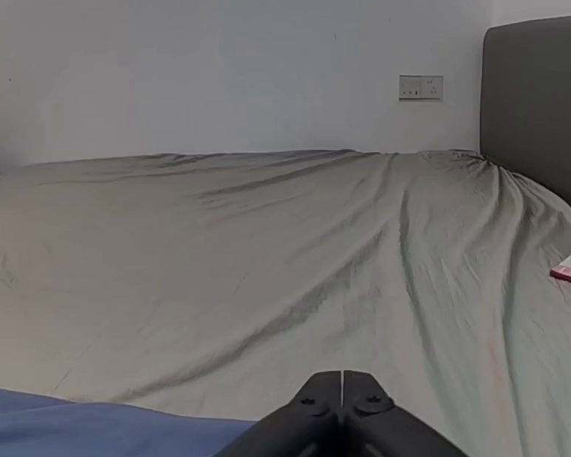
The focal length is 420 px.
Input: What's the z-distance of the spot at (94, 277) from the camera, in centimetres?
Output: 73.1 centimetres
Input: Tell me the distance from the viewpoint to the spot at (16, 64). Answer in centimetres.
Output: 152.1 centimetres
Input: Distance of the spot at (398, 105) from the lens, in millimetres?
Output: 1530 millimetres
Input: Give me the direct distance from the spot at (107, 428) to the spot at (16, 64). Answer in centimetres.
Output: 175.2 centimetres
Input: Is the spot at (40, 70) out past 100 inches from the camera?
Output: No
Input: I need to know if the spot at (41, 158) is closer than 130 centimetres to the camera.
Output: No
